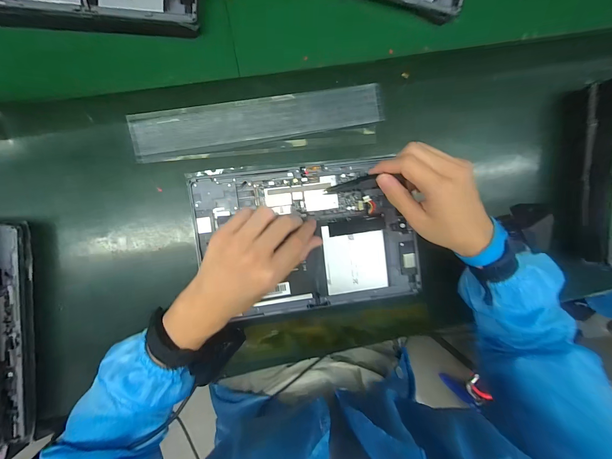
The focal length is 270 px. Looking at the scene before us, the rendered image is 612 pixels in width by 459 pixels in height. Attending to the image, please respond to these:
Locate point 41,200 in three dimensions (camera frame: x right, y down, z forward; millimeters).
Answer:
(-330, -36, 338)

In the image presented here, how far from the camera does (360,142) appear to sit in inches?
15.02

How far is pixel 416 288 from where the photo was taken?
331 millimetres

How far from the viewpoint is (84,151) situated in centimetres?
34.2

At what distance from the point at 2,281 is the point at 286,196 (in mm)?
338

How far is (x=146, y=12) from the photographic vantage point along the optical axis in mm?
329

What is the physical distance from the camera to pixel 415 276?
33.2 centimetres

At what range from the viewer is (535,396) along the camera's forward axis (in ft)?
1.069

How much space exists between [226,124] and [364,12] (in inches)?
9.54

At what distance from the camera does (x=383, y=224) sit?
326 mm

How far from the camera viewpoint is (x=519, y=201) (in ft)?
1.372

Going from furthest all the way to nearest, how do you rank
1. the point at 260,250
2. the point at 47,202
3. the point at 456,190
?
the point at 47,202 → the point at 456,190 → the point at 260,250

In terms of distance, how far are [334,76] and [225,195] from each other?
225mm

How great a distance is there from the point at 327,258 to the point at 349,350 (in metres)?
0.266

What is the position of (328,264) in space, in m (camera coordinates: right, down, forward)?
(0.027, 0.041, 0.320)

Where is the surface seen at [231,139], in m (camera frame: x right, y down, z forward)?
(-0.098, -0.119, 0.360)

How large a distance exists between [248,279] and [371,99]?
295 millimetres

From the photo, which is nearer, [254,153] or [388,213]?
[388,213]

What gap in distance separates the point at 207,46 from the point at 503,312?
502 mm

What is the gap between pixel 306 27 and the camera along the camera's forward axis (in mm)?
372

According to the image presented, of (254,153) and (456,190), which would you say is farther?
(254,153)

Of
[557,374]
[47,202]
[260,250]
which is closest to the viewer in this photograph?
[260,250]

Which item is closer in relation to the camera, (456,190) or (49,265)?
(456,190)
